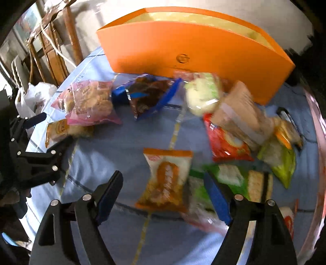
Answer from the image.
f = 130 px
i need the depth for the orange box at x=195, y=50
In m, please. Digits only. 0.144
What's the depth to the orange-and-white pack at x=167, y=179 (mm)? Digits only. 134
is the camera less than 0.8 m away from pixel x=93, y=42 yes
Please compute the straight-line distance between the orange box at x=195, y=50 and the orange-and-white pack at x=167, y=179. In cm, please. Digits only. 17.6
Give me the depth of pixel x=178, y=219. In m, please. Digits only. 0.129
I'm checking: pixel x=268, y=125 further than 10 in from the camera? no
